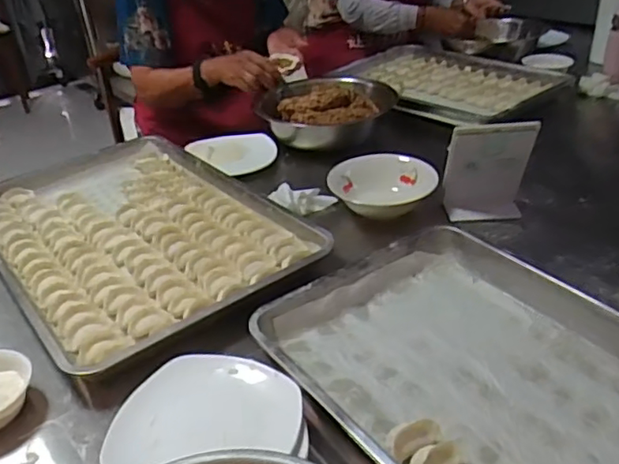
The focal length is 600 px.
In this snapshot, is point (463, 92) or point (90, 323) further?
point (463, 92)

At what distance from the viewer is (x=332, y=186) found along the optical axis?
978 mm

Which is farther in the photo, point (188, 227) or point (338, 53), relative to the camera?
point (338, 53)

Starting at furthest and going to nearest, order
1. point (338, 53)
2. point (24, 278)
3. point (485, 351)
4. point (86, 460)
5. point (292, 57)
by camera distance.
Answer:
1. point (338, 53)
2. point (292, 57)
3. point (24, 278)
4. point (485, 351)
5. point (86, 460)

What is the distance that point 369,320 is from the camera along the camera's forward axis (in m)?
0.747

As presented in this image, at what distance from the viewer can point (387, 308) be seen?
0.760 metres

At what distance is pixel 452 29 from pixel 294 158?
617mm

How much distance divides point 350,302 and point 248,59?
23.97 inches

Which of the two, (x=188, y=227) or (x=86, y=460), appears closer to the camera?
(x=86, y=460)

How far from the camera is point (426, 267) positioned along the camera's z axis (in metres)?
0.815

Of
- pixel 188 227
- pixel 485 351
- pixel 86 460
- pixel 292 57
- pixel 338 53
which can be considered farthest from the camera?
pixel 338 53

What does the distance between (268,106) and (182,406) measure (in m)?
0.739

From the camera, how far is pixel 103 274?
0.828m

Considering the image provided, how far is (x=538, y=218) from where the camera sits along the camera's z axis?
2.989 feet

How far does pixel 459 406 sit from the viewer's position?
24.69 inches

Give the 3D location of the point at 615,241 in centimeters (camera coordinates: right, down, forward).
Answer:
(41.5, 1.3, 83.3)

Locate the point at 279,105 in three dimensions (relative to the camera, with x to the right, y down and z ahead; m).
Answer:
(-0.061, -0.251, 1.186)

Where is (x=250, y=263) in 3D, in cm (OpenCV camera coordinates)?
(-8.1, 4.3, 82.0)

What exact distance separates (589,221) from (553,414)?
392 mm

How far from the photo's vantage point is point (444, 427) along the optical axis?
23.98 inches

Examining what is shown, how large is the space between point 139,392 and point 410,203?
50.3cm

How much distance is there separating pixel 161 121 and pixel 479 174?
0.763 meters

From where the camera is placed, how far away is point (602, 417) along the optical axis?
603mm
